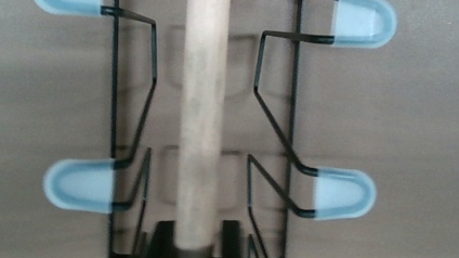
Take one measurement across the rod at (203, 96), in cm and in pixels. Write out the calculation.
Actual span ≈ 1.3 cm
Edge pixels: (183, 95), (223, 97)
Span in the image = √((223 − 183)² + (97 − 95)²) = 40 px
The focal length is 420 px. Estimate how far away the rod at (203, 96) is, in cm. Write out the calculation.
Distance from the camera = focal length × actual span ÷ span in the image = 420 × 1.3 ÷ 40 = 13.7 cm
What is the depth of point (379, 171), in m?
0.317
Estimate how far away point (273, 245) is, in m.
0.320
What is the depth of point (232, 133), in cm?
31.0
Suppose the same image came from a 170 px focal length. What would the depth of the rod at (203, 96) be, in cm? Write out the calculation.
Distance from the camera = focal length × actual span ÷ span in the image = 170 × 1.3 ÷ 40 = 5.5 cm
